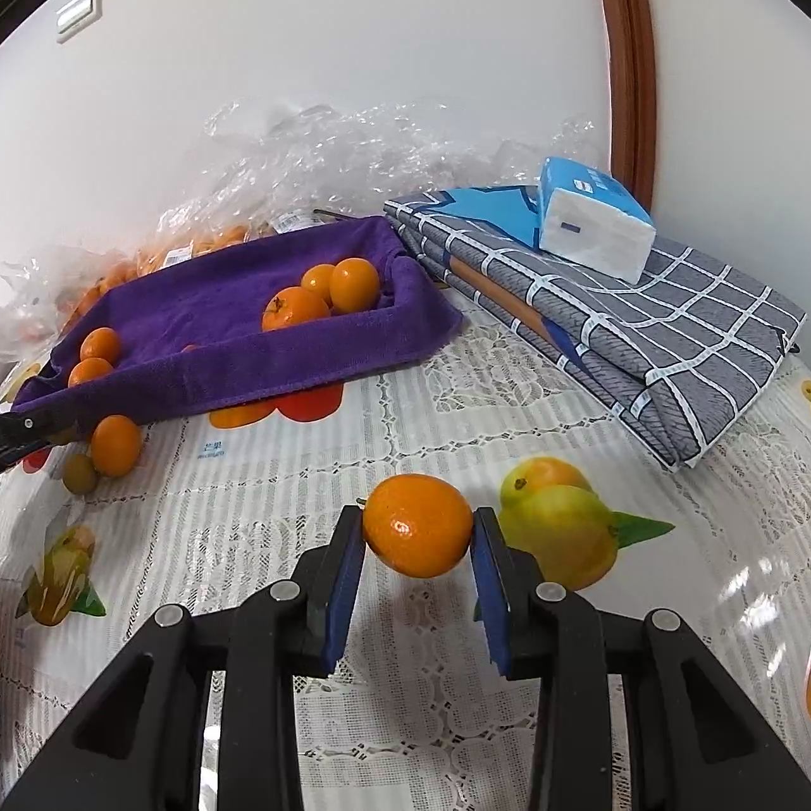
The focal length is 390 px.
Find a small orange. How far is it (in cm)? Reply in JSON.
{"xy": [418, 525], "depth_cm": 10.1}
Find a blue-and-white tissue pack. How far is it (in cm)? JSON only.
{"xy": [594, 226], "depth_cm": 24.4}
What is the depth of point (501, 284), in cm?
22.3
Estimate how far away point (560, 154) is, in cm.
43.7
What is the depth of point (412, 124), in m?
0.402
